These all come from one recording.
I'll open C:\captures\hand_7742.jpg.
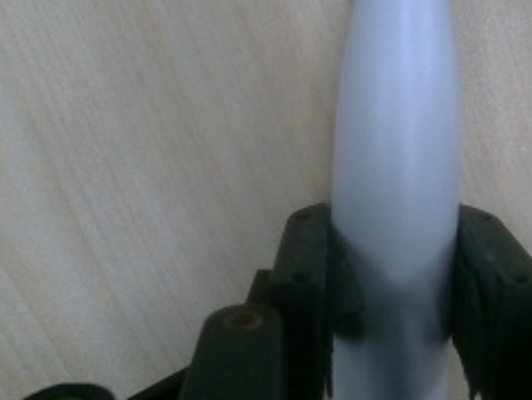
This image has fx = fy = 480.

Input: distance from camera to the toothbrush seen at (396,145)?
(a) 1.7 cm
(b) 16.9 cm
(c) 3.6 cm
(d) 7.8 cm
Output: d
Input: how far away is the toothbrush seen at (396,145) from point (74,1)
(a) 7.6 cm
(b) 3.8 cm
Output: a
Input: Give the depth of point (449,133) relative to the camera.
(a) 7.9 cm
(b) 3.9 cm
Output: a
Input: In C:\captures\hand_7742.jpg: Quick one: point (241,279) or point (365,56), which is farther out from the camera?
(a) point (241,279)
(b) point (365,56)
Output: a
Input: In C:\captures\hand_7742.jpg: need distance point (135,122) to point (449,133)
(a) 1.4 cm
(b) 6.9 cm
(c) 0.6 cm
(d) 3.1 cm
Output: b
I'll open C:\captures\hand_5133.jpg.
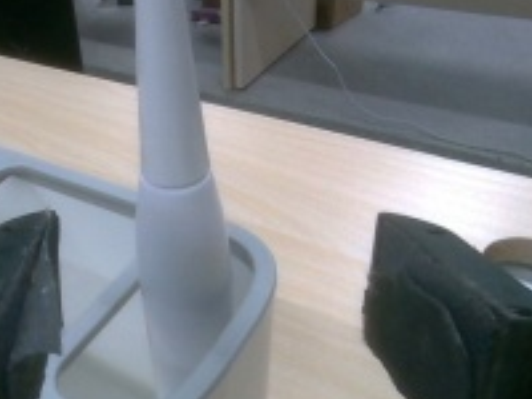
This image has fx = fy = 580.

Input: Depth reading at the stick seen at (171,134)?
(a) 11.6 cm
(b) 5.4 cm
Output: a
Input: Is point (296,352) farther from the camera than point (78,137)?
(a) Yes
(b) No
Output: b
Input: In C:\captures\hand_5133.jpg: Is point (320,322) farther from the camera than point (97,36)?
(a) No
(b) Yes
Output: a
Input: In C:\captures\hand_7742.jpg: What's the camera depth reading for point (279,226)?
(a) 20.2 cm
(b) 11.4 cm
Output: b
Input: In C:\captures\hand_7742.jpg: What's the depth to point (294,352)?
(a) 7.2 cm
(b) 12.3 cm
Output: a
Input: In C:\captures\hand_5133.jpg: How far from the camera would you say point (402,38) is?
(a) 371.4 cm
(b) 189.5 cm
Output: b
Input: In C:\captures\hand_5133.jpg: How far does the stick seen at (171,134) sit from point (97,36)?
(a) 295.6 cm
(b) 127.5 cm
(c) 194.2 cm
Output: c
